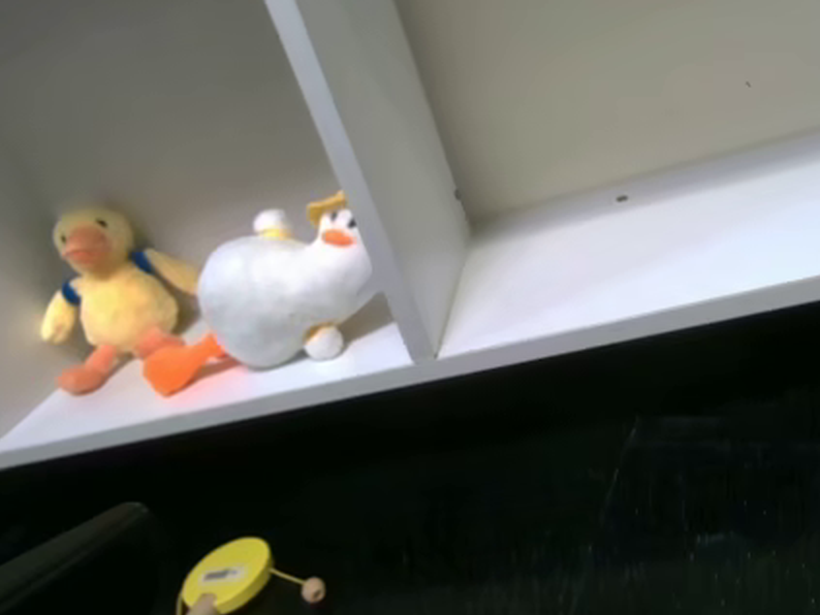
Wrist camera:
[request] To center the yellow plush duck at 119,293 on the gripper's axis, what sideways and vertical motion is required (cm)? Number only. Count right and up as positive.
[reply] (-24.8, -11.6)
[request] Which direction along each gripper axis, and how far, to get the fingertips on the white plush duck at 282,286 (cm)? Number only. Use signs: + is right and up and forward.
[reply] (-10.2, -6.9, +23.7)
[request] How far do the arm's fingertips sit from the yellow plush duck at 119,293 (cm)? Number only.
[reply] 42.6
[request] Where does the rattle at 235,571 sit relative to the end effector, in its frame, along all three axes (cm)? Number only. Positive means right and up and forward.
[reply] (-12.9, -21.1, +16.9)
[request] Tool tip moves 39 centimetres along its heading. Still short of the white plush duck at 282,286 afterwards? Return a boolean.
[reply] false
